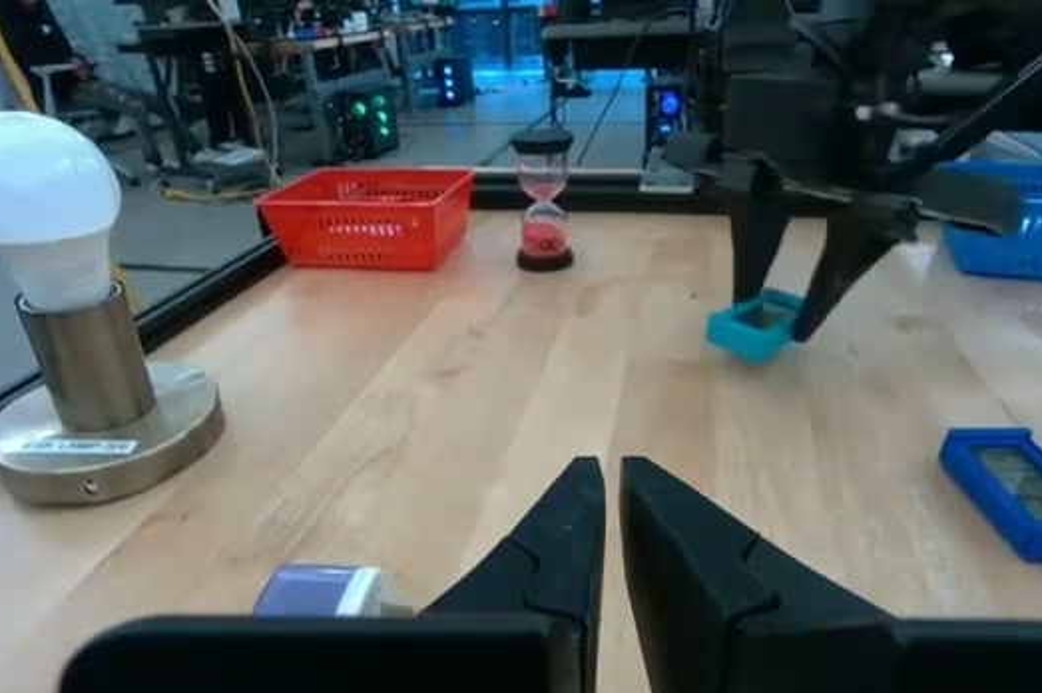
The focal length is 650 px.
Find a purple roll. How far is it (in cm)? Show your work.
Position in the image: (325, 590)
Edge pixels: (263, 589), (387, 589)
Size in pixels = 387 - 263 = 124 px
Physical size ~ 3.8 cm
Distance from the camera = focal length * physical size / size in pixels = 650 * 3.8 / 124 = 19.9 cm
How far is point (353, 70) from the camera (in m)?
4.466
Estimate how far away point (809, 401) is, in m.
0.330
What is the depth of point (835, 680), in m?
0.041
